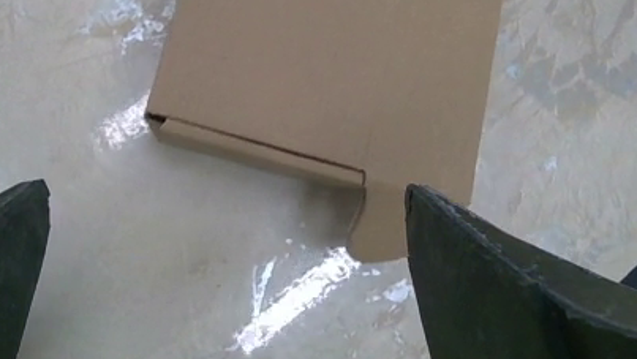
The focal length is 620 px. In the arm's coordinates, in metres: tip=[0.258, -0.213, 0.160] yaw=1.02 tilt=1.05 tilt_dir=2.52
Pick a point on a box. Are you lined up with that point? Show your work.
Box: at (327, 57)
Going straight down, the gripper lands at: (193, 208)
Gap right in the image ~ 0.053 m
Gap up in the image ~ 0.062 m
Image right, in the arm's axes = (cos(yaw), sin(yaw)) = (cos(1.02), sin(1.02)) = (0.523, 0.852)
Image up, in the arm's axes = (-sin(yaw), cos(yaw)) = (-0.852, 0.523)
Move = gap right * image right + gap up * image up = 0.053 * (0.523, 0.852) + 0.062 * (-0.852, 0.523) = (-0.025, 0.078) m
Target = tip + move = (0.258, -0.213) + (-0.025, 0.078) = (0.233, -0.135) m
Length of the move = sqrt((-0.025)**2 + 0.078**2) = 0.082 m
Lined up (within 0.02 m)? 0.082 >= 0.02, so no
